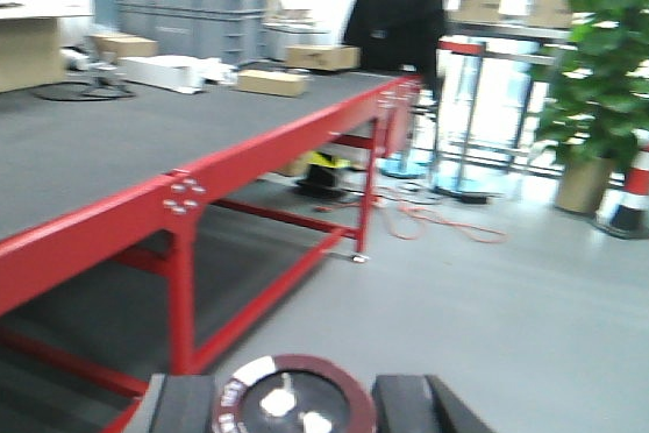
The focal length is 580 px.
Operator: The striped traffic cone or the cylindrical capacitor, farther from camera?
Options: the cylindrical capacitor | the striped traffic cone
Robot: the striped traffic cone
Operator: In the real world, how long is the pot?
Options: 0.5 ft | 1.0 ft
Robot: 1.0 ft
